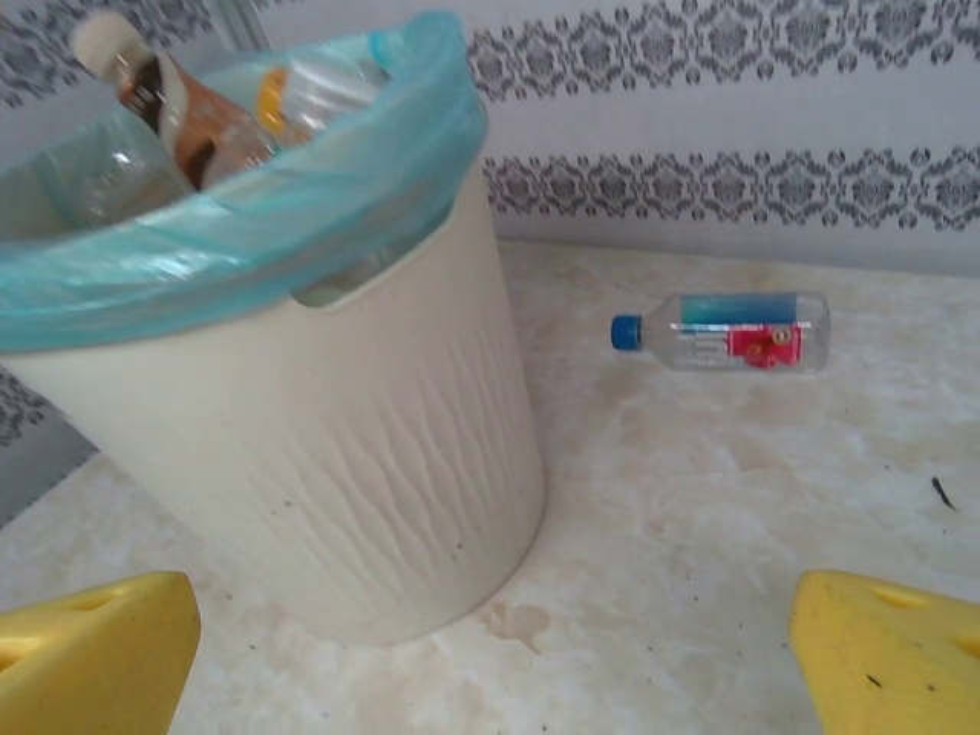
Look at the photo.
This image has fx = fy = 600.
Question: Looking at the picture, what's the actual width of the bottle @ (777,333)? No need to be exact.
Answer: 6 centimetres

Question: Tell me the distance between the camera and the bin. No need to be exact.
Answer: 26 centimetres

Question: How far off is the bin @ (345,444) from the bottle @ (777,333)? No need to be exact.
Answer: 33 centimetres

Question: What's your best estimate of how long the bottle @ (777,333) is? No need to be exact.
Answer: 16 centimetres

